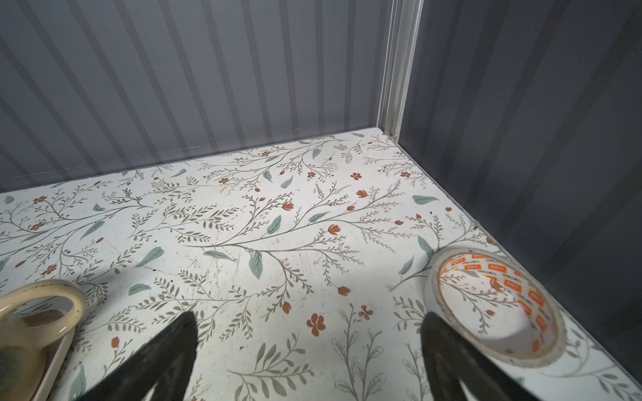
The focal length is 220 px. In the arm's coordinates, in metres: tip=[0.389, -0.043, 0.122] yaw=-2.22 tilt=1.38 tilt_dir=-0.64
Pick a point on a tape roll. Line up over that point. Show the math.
Tape roll: at (535, 301)
Where the gripper would land: (320, 400)
Gap right in the picture ≈ 0.176 m
Gap up in the picture ≈ 0.054 m
Picture right, in the arm's axes = (cos(yaw), sin(yaw)) = (cos(-2.22), sin(-2.22)) = (-0.605, -0.797)
Picture up, in the arm's axes = (-sin(yaw), cos(yaw)) = (0.797, -0.605)
Move = gap right × picture right + gap up × picture up = 0.176 × (-0.605, -0.797) + 0.054 × (0.797, -0.605) = (-0.063, -0.173) m
Target = tip + move = (0.389, -0.043) + (-0.063, -0.173) = (0.326, -0.216) m
Length of the move = √((-0.063)² + (-0.173)²) = 0.184 m
Already lined up (within 0.02 m)? 0.184 ≥ 0.02, so no
